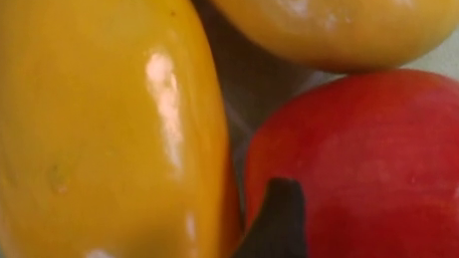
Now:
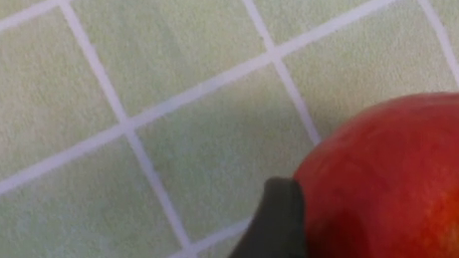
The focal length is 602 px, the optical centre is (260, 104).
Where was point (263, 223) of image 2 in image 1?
on the gripper
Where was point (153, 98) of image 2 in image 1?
out of view
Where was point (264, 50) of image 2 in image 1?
out of view
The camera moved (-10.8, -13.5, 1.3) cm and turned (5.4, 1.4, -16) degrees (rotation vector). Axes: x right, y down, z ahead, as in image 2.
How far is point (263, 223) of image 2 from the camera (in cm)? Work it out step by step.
Same point in image 1: it moves with the camera, so can't triangulate
Estimated depth ≈ 9.3 cm
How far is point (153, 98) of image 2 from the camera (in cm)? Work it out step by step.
Same point in image 1: out of view, so can't triangulate
Estimated depth ≈ 17.5 cm
